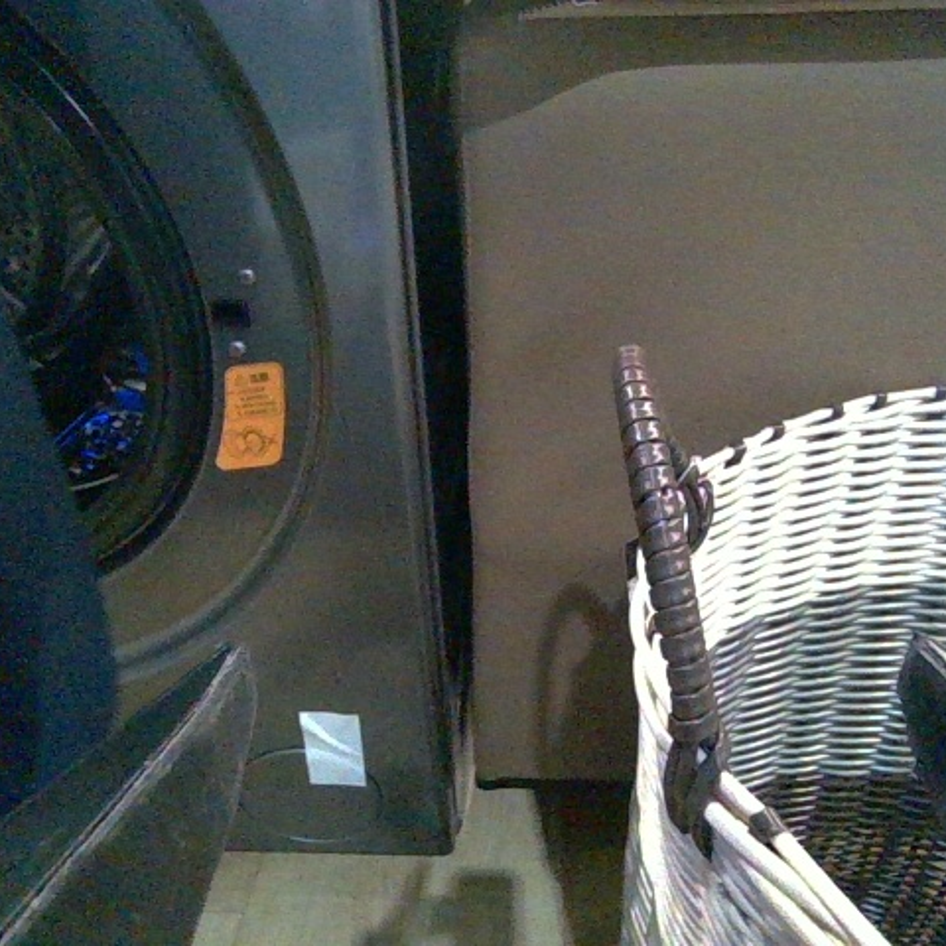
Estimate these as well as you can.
* **TCP approach offset of the basket handle at x=667, y=491 (centimeters):** 10
* **the basket handle at x=667, y=491 offset left or right of the jaws (centimeters; use signs: + is right):** 4
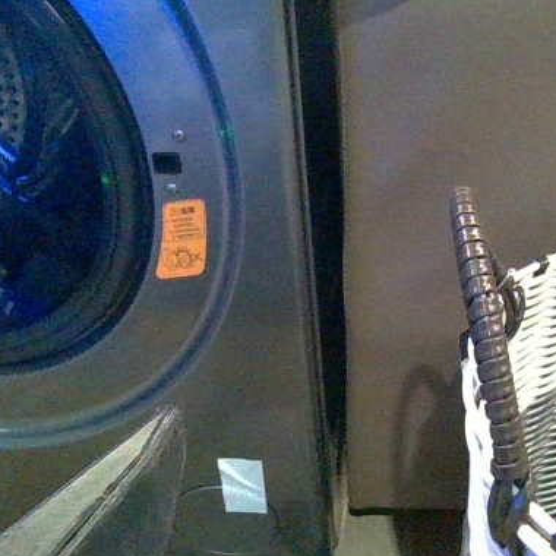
* **TCP approach offset of the basket handle at x=490, y=313 (centimeters):** 9
* **the basket handle at x=490, y=313 offset left or right of the jaws (centimeters; count right as positive):** 4
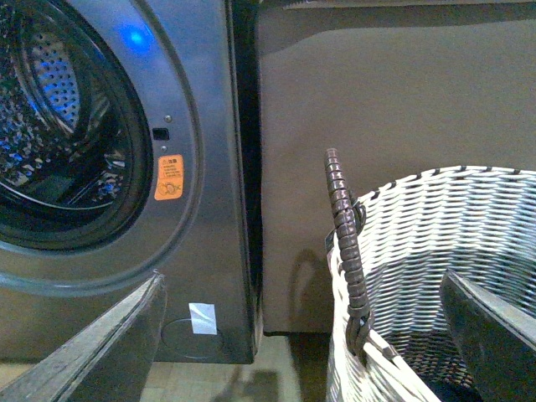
* **TCP approach offset of the basket handle at x=360, y=322 (centimeters):** 5
* **the woven basket at x=464, y=219 offset left or right of the jaws (centimeters; count right as positive):** 25
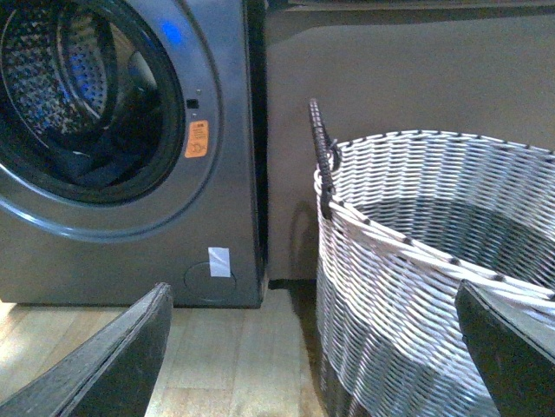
* **TCP approach offset of the basket handle at x=323, y=148 (centimeters):** 31
* **the basket handle at x=323, y=148 offset left or right of the jaws (centimeters; positive means right):** 4
